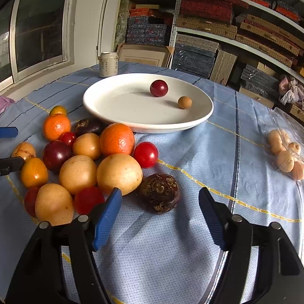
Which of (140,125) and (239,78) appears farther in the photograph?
(239,78)

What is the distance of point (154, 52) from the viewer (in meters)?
1.13

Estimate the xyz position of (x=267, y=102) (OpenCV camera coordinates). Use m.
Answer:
(0.992, -0.440, 0.897)

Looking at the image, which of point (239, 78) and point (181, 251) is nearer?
point (181, 251)

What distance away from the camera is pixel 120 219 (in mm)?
128

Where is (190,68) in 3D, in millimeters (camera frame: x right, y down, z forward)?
(353, -798, 1160)

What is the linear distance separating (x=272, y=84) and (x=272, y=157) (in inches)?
44.34

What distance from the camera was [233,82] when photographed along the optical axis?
1069 millimetres

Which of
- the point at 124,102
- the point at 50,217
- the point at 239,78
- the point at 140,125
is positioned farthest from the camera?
the point at 239,78

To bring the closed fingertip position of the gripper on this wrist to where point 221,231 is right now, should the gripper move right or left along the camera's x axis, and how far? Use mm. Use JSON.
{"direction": "right", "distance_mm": 31}

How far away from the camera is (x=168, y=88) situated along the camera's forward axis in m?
0.34

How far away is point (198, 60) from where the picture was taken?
1.08m

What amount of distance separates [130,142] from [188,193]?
88 mm

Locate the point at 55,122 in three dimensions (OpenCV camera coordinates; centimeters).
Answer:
(-14.2, -4.4, 17.3)

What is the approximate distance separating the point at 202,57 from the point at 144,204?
1359 millimetres

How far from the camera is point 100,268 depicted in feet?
0.30

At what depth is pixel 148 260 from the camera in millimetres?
102

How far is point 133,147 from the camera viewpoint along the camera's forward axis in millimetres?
170

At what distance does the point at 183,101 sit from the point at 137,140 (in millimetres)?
130

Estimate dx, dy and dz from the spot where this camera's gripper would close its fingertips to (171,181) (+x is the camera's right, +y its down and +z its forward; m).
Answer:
(0.011, -0.008, 0.014)

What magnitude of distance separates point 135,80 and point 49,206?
34.9 cm

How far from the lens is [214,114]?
0.993ft

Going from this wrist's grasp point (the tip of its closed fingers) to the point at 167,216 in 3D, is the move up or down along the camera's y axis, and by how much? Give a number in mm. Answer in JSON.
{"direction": "down", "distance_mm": 27}

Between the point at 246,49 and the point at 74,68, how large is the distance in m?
1.56

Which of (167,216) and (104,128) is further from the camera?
(104,128)

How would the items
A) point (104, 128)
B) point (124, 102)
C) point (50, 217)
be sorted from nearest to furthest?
point (50, 217)
point (104, 128)
point (124, 102)

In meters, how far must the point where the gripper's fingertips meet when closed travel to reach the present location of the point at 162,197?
0.005
